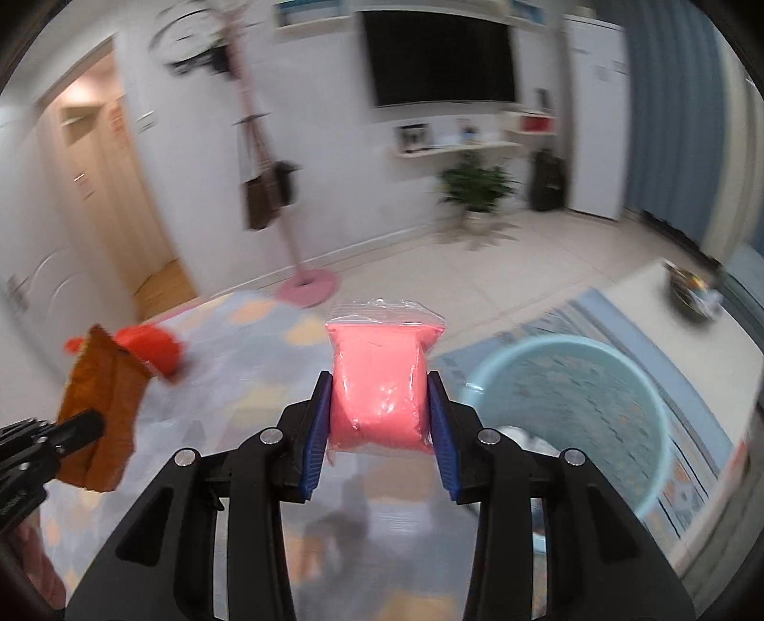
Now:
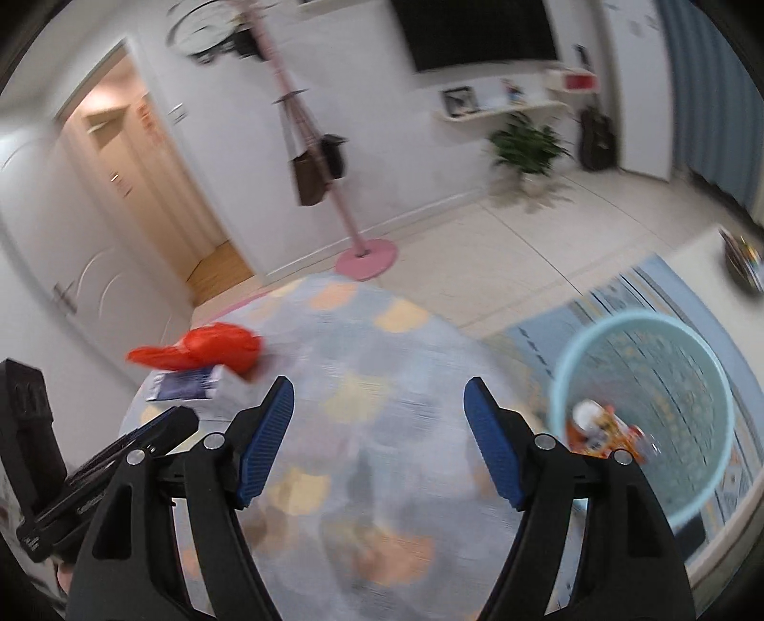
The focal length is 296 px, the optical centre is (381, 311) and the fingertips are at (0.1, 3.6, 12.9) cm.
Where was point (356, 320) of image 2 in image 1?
[270, 333]
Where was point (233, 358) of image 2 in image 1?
[156, 357]
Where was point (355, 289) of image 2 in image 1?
[274, 306]
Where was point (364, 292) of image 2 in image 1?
[281, 308]
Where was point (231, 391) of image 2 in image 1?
[153, 392]
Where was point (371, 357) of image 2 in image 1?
[278, 367]
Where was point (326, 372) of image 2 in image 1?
[238, 379]
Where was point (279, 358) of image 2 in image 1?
[199, 364]
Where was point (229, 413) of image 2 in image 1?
[150, 412]
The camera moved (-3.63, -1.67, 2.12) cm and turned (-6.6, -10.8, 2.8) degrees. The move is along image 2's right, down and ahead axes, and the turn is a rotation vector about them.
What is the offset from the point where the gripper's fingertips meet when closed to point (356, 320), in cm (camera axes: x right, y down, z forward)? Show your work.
Same point in image 1: (270, 333)
Lens distortion: too large to triangulate
Depth ≈ 30.1 cm
Right of the camera = (x − centre x) × depth / focal length = (356 − 381) × 30.1 / 296 = -2.5 cm
Down from the camera = (y − centre y) × depth / focal length = (320 − 311) × 30.1 / 296 = 0.9 cm
From the fingertips = (right, down, depth) − fingertips = (-2.5, 0.9, 30.1) − (0.1, 3.6, 12.9) = (-2.6, -2.7, 17.2) cm
Would the fingertips close on that exact spot? no
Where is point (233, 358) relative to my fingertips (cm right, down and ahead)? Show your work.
Same point in image 1: (156, 357)
Lens distortion: too large to triangulate
Depth ≈ 25.4 cm
Right of the camera ≈ -14.1 cm
Down from the camera ≈ 4.5 cm
From the fingertips = (right, down, depth) − fingertips = (-14.1, 4.5, 25.4) − (0.1, 3.6, 12.9) = (-14.2, 0.9, 12.5) cm
Would the fingertips close on that exact spot? no
